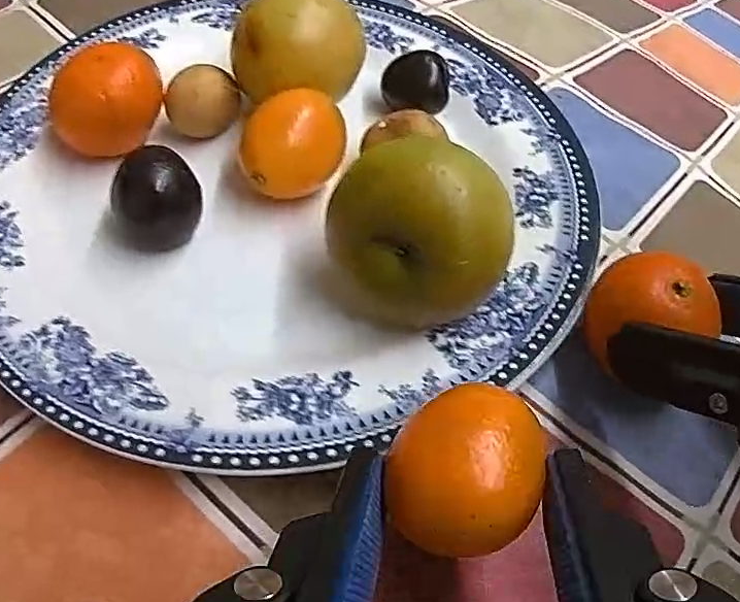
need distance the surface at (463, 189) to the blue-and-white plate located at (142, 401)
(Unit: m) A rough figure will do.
0.09 m

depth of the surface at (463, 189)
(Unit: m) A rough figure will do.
0.15 m

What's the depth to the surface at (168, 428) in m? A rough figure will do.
0.14 m

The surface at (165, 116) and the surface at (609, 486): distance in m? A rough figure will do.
0.19 m

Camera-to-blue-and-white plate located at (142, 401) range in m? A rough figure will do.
0.14 m

